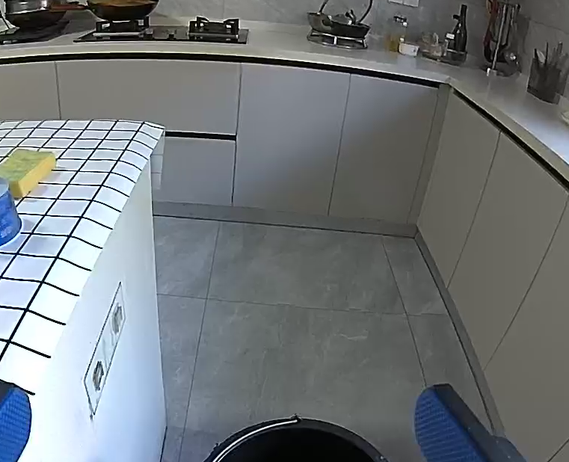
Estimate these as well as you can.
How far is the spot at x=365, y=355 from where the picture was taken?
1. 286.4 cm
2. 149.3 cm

2.

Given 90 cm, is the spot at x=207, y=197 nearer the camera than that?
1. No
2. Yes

1.

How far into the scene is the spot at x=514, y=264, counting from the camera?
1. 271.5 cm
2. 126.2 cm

2.

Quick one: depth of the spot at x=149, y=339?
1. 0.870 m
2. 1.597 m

1.

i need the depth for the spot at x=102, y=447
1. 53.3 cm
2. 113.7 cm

1.

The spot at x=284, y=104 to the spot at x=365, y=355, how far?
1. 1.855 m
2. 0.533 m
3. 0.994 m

3.

